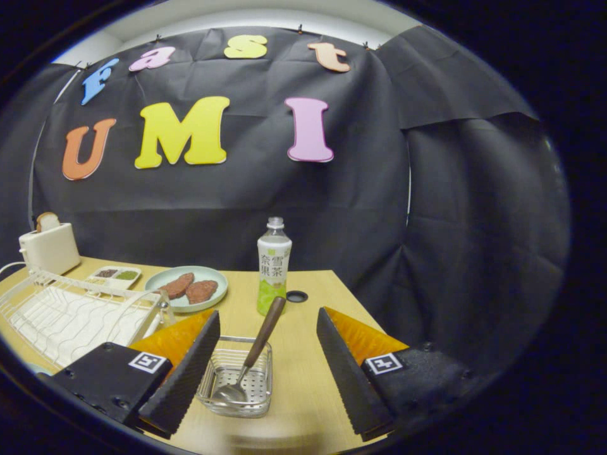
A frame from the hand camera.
The spot at 421,181 and the spoon @ 257,350 sit about 32.1 inches from each other.
Looking through the camera, the spoon @ 257,350 is about 6.4 inches away.
From the desk @ 304,353 to the basket @ 231,376 it is 4.7 inches.
Seen from the camera, the plate @ 187,273 lies at a depth of 18.6 inches.
Depth-wise, the spot at 421,180 exceeds the desk @ 304,353 by 17.0 inches.
The distance from the camera to the spot at 420,321 comes out to 24.3 inches.
